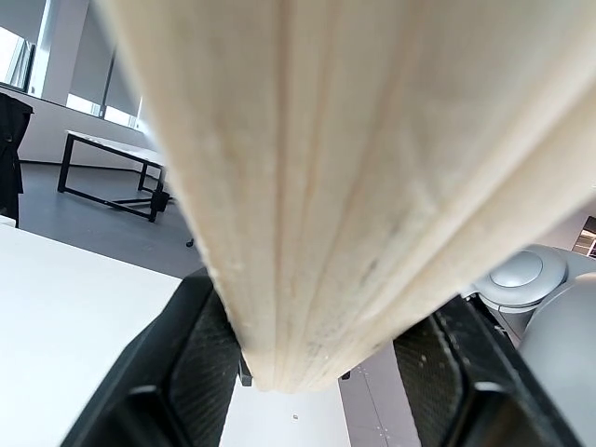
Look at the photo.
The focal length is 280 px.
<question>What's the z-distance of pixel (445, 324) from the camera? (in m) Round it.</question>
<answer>approximately 0.06 m</answer>
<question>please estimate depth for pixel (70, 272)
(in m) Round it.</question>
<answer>approximately 0.53 m</answer>
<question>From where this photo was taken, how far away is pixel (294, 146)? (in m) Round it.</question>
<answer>approximately 0.04 m</answer>
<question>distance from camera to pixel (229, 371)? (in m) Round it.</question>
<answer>approximately 0.07 m</answer>
